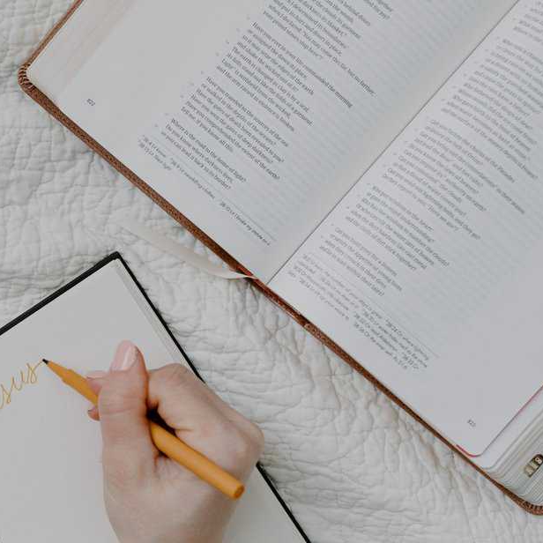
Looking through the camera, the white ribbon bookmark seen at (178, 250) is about 533 millimeters away.
